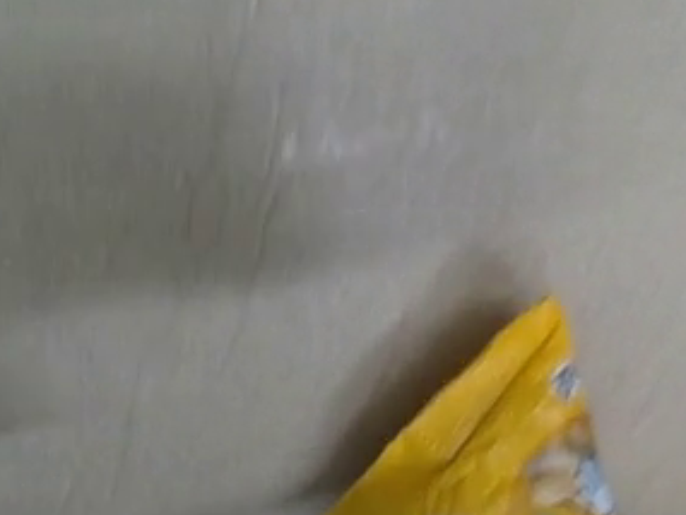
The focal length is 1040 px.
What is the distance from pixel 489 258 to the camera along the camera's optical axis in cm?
19.6

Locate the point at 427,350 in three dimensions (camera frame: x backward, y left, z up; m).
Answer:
(-0.198, -0.017, -0.018)

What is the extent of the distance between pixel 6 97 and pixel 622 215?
117 mm

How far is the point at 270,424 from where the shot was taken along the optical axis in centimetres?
19.0

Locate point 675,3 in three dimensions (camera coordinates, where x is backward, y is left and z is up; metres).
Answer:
(-0.191, -0.061, 0.046)

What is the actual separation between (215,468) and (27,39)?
81 mm

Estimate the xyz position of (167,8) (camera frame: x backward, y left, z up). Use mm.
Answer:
(-154, 24, 35)

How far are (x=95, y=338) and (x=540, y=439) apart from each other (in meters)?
0.08

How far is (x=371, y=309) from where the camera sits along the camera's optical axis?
18.9cm

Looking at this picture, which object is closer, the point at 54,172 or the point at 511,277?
the point at 54,172

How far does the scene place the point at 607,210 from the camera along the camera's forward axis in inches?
8.02

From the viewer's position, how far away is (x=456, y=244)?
191mm

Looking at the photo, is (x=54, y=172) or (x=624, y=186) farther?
(x=624, y=186)

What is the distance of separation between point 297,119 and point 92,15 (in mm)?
35

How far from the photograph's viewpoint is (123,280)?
0.17 metres

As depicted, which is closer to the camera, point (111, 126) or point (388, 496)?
point (111, 126)

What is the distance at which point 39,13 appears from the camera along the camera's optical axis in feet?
0.48

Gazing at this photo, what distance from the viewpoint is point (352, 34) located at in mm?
167

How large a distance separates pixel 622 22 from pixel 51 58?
0.323 feet

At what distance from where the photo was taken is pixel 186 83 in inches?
6.27

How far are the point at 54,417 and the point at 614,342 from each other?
0.382ft
